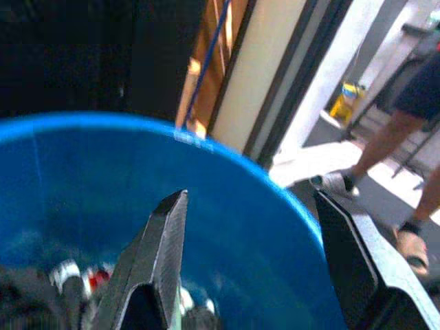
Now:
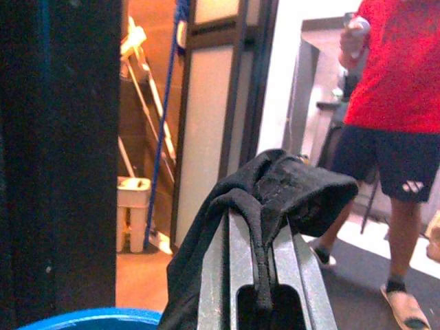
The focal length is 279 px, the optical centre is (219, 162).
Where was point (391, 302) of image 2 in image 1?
[399, 238]
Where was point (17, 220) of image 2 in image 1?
[103, 29]
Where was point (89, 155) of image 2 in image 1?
out of view
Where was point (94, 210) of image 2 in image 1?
[170, 48]
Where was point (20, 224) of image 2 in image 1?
[105, 35]
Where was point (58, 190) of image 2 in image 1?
[143, 11]
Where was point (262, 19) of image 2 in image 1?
out of view
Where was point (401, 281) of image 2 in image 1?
[418, 225]
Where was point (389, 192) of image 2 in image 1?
out of view
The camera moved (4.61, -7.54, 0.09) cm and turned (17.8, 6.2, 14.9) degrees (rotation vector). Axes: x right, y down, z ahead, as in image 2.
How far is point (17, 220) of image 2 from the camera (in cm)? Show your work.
Match in image 1: (103, 29)
Lens distortion: small
Corrected for the turn = (103, 29) rotated by (-17.8, -6.2, -14.9) degrees = (57, 155)
Disparity in y = 155 - 220 = -65 px
Pixels from centre = 155 - 162 = -7 px
Depth = (focal length * move down - pixels from centre * move ahead) / disparity = (279 * (-7.54) - (-7) * 0.09) / (-65) = (-2103.66 - (-0.63)) / (-65) = -2103.03 / (-65) = 32.4 cm
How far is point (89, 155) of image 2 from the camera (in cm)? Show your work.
Match in image 1: out of view, so can't triangulate
Depth by eye ≈ 37.2 cm
